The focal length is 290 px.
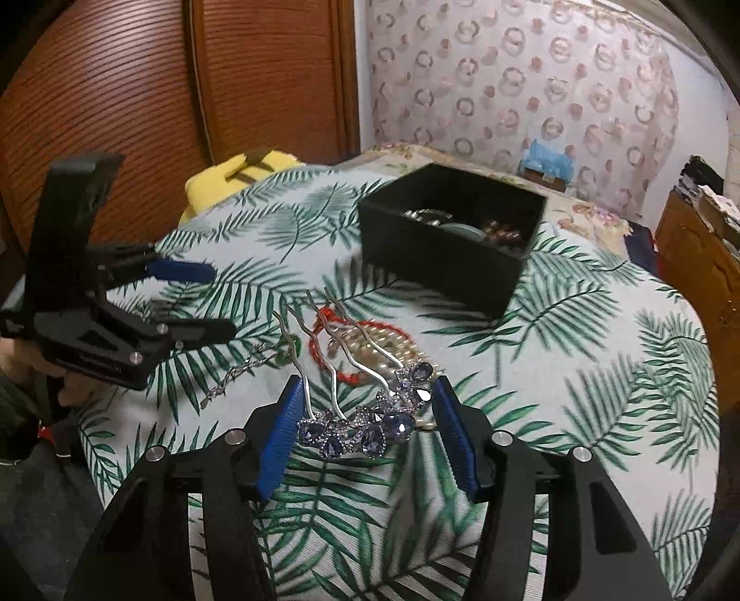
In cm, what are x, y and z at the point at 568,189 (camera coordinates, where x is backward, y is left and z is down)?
(-148.5, -139.1, -85.4)

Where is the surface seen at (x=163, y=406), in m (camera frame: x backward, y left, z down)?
(-0.151, 0.141, 0.065)

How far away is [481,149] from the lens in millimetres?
1699

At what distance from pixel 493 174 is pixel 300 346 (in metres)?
1.320

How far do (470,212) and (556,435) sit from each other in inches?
8.74

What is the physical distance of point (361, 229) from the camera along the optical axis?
0.715 feet

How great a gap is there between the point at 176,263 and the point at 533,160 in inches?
81.36

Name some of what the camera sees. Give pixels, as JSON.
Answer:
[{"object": "wooden sliding door", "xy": [139, 93]}]

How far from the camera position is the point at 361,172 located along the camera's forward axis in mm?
389

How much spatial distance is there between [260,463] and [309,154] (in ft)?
4.249

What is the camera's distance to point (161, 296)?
0.759 ft

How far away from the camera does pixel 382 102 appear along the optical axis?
71.38 inches

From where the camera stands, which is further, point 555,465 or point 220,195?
point 220,195

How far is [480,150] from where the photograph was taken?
1712mm

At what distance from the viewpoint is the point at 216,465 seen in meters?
0.062

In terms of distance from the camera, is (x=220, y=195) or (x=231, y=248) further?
(x=220, y=195)

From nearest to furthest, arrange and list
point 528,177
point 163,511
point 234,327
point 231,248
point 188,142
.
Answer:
point 163,511 → point 234,327 → point 231,248 → point 188,142 → point 528,177

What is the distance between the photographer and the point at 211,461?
6.3 cm
